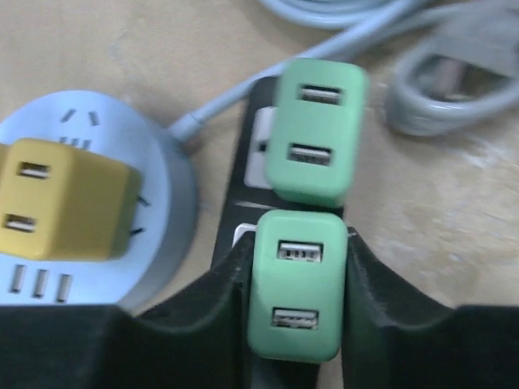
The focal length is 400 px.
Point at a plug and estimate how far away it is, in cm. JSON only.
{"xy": [298, 297], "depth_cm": 10.9}
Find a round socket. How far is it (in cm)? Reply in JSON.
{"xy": [104, 116], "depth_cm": 17.9}
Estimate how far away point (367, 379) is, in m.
0.086
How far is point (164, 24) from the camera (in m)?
0.216
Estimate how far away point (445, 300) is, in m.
0.172
